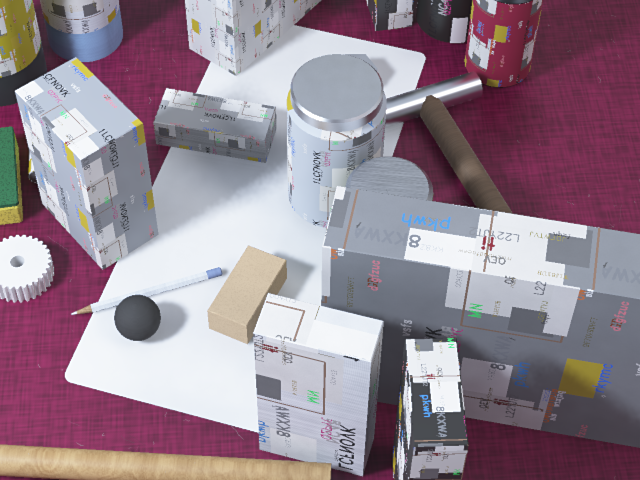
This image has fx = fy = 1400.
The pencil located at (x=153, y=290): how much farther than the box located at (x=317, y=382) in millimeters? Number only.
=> 197
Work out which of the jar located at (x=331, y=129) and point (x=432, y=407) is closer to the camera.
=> point (x=432, y=407)
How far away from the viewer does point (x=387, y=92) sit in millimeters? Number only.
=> 1384
